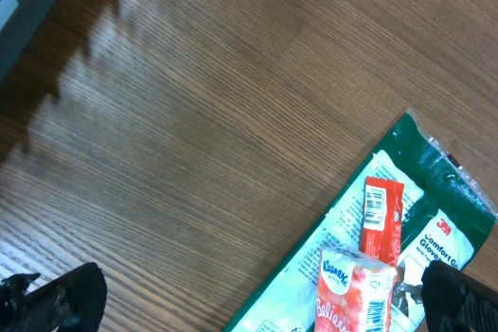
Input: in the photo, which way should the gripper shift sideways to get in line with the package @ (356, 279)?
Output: Right
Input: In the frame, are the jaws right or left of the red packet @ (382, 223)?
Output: Left
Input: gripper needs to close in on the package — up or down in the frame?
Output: Down
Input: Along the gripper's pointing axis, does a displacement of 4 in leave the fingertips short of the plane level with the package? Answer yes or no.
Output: No
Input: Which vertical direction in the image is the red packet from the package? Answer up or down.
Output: Up
